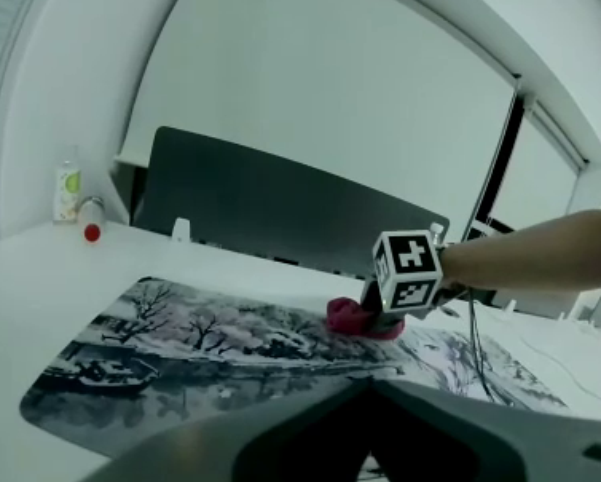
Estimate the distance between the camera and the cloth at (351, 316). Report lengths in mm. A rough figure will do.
379 millimetres

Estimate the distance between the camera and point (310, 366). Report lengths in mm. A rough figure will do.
298 millimetres

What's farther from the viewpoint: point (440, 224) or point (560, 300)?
point (560, 300)

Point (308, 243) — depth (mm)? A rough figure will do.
622 millimetres

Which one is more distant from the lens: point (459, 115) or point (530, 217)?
point (530, 217)

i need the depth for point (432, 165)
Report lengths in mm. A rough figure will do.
771 millimetres

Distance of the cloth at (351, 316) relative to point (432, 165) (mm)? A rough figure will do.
688 millimetres

